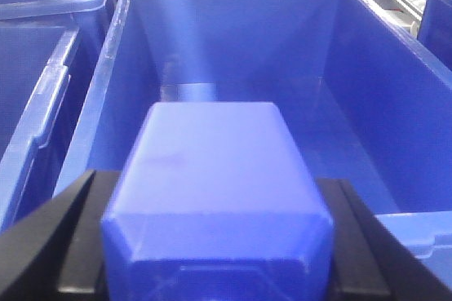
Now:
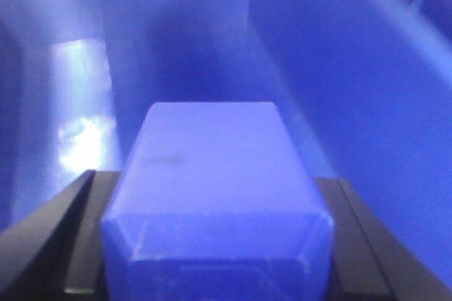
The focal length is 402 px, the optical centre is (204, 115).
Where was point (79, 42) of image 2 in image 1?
[198, 82]
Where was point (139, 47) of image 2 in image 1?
[240, 89]
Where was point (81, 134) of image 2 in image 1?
hidden
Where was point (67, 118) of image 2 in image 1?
hidden
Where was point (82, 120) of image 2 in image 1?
hidden
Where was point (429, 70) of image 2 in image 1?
[441, 93]
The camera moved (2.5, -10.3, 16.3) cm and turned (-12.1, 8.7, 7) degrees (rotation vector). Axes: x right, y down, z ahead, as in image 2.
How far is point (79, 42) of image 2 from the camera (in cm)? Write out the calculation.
Match in image 1: (198, 82)
Lens distortion: small
Without the rotation = (198, 82) rotated by (12.1, -8.7, -7) degrees = (125, -3)
Disparity in x = 125 − 79 = 46 px
Pixels from centre = 125 − 204 = -79 px
Depth = (focal length × move right − pixels from centre × move ahead) / disparity = (402 × 2.5 − (-79) × 16.3) / 46 = (1005 − (-1287.7)) / 46 = 2292.7 / 46 = 49.8 cm
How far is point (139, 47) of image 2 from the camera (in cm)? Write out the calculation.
Match in image 1: (240, 89)
Lens distortion: small
Without the rotation = (240, 89) rotated by (12.1, -8.7, -7) degrees = (170, 1)
Disparity in y = 1 − 47 = -46 px
Pixels from centre = 1 − 115 = -114 px
Depth = (focal length × move down − pixels from centre × move ahead) / disparity = (402 × (-10.3) − (-114) × 16.3) / (-46) = (-4140.6 − (-1858.2)) / (-46) = -2282.4 / (-46) = 49.6 cm
